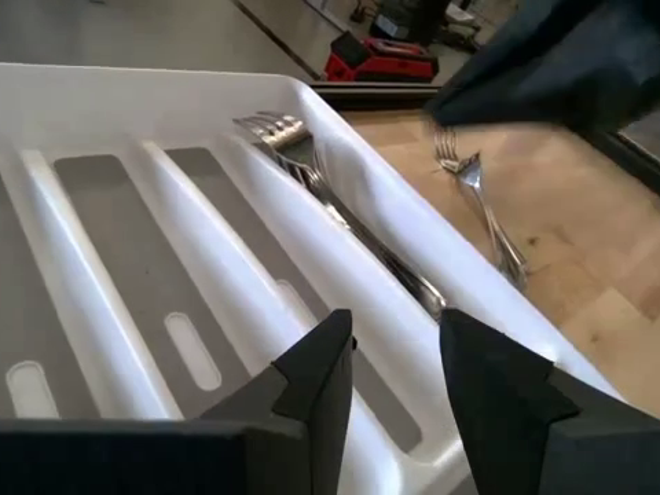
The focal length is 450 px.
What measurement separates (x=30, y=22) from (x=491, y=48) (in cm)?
247.3

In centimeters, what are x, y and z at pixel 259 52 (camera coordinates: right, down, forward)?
(-41.2, -114.3, 265.1)

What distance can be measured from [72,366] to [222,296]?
7.4 centimetres

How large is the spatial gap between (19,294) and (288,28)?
3285 millimetres

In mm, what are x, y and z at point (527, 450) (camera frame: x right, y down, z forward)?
(28, 29, 61)

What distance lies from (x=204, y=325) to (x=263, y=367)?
0.04 meters

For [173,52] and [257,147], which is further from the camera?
[173,52]

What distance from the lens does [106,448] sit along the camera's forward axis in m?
0.04

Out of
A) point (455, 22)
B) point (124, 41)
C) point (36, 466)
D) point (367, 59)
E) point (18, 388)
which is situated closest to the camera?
point (36, 466)

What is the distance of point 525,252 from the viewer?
1.251 ft

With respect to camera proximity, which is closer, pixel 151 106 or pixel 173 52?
pixel 151 106

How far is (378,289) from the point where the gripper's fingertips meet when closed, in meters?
0.13

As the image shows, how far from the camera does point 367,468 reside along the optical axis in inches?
7.02

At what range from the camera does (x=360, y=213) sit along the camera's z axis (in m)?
0.31

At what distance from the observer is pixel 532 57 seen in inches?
7.33

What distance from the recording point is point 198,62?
7.567ft

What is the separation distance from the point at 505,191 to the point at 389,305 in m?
0.28

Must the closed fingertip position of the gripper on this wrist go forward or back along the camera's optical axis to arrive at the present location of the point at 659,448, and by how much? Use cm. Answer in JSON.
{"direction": "back", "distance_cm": 7.1}

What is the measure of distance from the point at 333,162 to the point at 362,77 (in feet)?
5.66

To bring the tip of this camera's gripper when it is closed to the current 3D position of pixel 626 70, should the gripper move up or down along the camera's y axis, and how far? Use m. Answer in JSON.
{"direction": "up", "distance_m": 0.089}

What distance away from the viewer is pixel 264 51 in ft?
8.82

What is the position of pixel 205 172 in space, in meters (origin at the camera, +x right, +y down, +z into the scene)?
(-0.082, -0.050, 0.303)

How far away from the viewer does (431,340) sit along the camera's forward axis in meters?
0.22

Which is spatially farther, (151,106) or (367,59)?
(367,59)

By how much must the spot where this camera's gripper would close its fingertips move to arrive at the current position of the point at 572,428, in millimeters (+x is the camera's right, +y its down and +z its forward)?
(14, 3, -55)

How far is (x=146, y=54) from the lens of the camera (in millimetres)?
2193

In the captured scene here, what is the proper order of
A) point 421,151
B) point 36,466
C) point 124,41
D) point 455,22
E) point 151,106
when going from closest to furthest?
point 36,466 < point 151,106 < point 421,151 < point 124,41 < point 455,22
